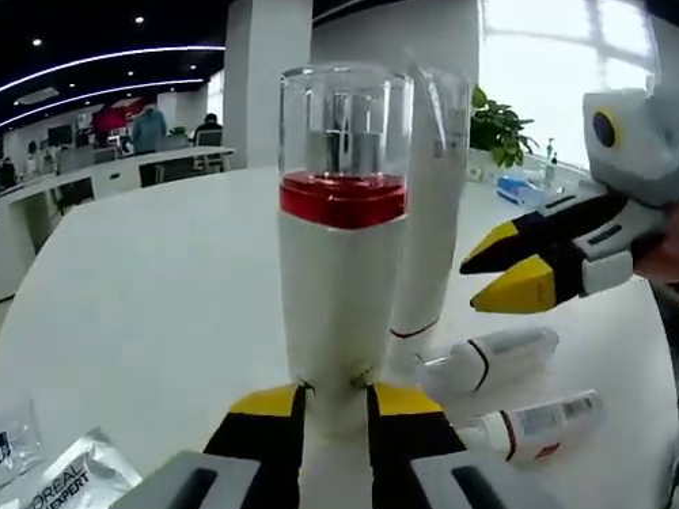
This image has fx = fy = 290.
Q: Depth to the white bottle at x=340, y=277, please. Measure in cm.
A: 9.2
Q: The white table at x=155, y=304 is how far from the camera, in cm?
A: 22.2
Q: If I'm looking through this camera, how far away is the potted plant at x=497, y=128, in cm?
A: 87.8
